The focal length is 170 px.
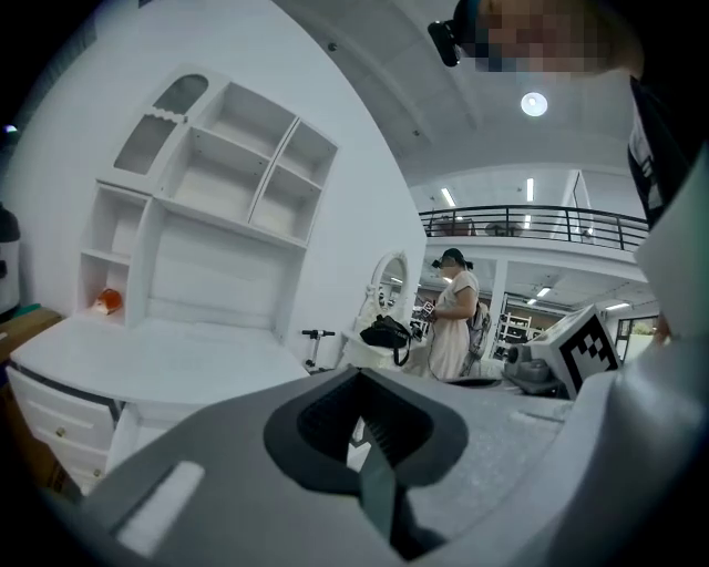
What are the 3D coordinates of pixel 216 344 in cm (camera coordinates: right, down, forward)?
(-55.9, 23.6, 53.4)

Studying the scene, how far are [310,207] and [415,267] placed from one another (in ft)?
5.023

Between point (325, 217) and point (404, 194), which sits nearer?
point (325, 217)

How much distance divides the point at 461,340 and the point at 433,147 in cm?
559.3

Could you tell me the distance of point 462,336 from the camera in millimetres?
1061

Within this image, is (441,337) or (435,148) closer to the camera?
(441,337)

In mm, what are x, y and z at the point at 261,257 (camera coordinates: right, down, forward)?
(-525, -157, 849)

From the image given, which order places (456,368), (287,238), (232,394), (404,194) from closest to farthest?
(232,394) → (287,238) → (456,368) → (404,194)

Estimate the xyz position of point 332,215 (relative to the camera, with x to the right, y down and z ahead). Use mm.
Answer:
(-165, -486, 1096)

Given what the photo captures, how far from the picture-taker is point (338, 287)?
1217mm

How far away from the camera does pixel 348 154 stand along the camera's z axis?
109.9 cm

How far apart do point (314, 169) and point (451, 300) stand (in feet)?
4.258

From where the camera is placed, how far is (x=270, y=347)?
0.701 metres

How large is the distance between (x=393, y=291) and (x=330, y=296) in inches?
32.84

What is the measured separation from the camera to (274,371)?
0.525m

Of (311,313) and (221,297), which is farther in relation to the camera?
(311,313)

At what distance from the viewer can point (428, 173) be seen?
4133 mm

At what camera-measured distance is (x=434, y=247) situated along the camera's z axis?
3.694 m

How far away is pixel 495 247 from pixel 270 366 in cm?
399.6

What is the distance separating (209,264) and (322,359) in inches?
38.17

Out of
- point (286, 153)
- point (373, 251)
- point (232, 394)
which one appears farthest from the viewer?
point (373, 251)

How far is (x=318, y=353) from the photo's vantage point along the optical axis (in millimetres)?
1160

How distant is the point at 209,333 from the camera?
0.590 meters
